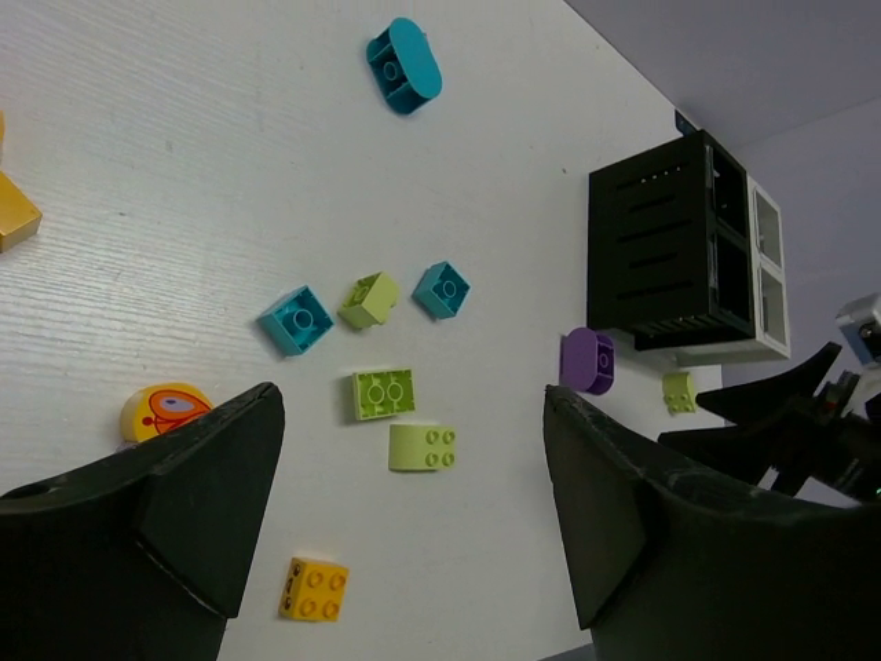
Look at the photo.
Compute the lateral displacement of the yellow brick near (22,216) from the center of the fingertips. left 182 millimetres
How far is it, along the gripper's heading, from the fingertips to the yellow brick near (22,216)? around 113 millimetres
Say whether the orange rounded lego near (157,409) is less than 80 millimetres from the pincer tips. no
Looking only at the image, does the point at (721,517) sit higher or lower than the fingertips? lower
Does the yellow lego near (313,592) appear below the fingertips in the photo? yes
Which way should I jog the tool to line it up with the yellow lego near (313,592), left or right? left
